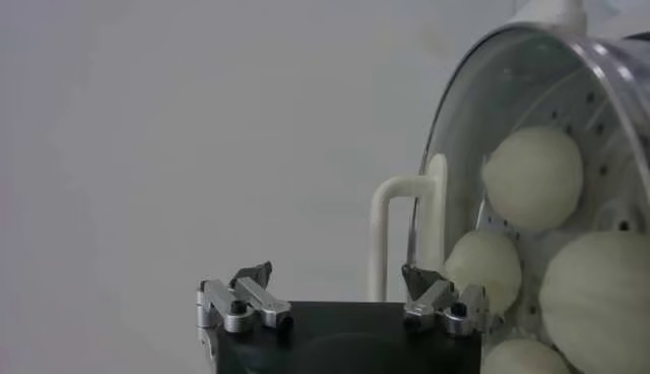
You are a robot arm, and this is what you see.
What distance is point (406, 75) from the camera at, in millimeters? 571 millimeters
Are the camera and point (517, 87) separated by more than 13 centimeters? yes
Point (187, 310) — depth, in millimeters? 554 millimeters
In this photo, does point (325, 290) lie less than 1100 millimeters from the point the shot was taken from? yes
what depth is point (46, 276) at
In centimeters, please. 54.7 centimeters
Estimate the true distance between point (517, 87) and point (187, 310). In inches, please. 21.8 inches
